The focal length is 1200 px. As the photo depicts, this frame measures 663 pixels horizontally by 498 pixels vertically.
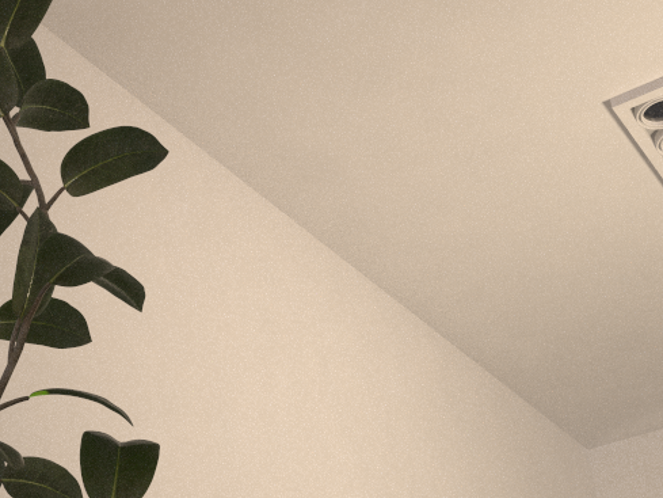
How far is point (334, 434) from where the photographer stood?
406 centimetres

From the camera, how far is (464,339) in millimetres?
5242

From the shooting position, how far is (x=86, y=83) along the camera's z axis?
352 cm

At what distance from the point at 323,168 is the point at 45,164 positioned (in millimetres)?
1163

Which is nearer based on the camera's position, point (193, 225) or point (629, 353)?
point (193, 225)

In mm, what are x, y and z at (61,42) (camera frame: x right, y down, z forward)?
(-780, -594, 3488)

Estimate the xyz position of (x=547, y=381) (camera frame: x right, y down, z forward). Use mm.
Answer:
(1017, 628, 5664)

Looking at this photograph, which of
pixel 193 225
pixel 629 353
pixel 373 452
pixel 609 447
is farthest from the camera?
pixel 609 447

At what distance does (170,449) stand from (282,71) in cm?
120

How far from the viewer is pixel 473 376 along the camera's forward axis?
5358 millimetres

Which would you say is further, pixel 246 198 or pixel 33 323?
pixel 246 198

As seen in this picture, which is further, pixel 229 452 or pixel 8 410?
pixel 229 452

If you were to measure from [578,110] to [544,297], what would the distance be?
122 centimetres

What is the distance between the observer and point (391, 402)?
179 inches

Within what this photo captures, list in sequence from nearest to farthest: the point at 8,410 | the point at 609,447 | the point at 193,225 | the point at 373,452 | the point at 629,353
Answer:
the point at 8,410, the point at 193,225, the point at 373,452, the point at 629,353, the point at 609,447

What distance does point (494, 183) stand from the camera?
14.0 feet

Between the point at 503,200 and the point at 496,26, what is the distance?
0.91 m

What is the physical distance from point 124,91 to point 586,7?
1398mm

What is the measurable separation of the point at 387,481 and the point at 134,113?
1.59m

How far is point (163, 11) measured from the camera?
343 cm

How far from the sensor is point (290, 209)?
14.1 feet

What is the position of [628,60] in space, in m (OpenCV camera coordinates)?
(0.91, -0.58, 3.76)

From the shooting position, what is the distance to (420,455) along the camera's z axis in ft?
15.1
